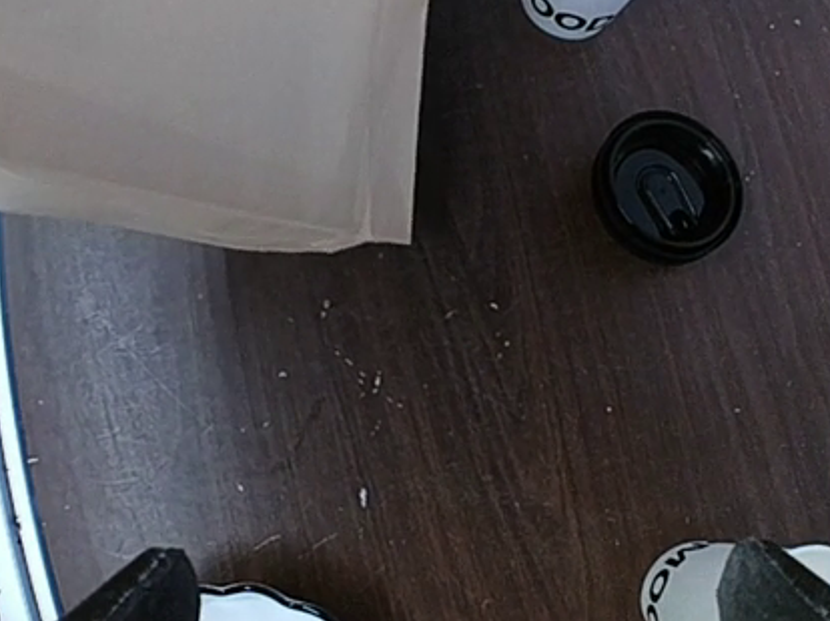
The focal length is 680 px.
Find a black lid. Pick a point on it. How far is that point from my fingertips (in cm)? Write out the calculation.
Where the fingertips would meet: pixel (460, 595), depth ≈ 9.2 cm
Black lid: pixel (668, 181), depth ≈ 38.9 cm
Forward = object depth - fingertip depth = 38.9 - 9.2 = 29.7 cm
Right of the fingertips ≈ 12.8 cm
Down from the fingertips ≈ -8.5 cm
Straight-line distance = √(forward² + right² + down²) = √(29.7² + 12.8² + (-8.5)²) = 33.4 cm
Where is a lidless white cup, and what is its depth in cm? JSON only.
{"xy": [676, 595], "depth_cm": 29.1}
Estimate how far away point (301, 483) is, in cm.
33.0
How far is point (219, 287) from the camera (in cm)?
35.0
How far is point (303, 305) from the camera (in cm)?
35.5
